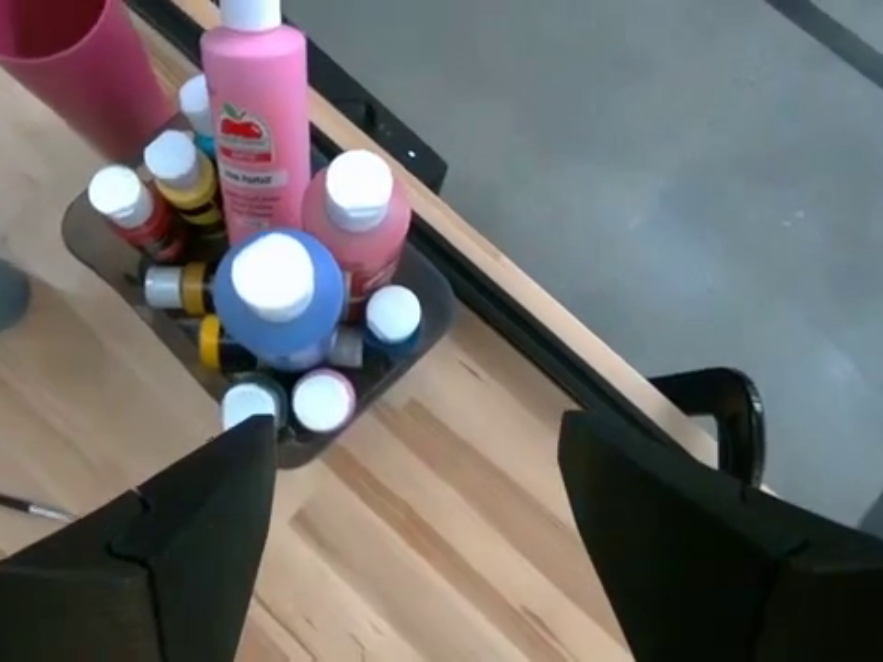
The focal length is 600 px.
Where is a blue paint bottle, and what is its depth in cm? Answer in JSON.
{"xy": [280, 276], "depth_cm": 20.0}
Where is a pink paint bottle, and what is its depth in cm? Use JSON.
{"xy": [252, 48], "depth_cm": 27.0}
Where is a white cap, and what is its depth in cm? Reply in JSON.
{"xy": [357, 181], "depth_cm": 24.1}
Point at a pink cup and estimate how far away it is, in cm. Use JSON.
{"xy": [15, 30], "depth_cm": 32.7}
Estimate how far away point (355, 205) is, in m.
0.24
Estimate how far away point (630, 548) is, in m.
0.08
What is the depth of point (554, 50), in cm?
137.3
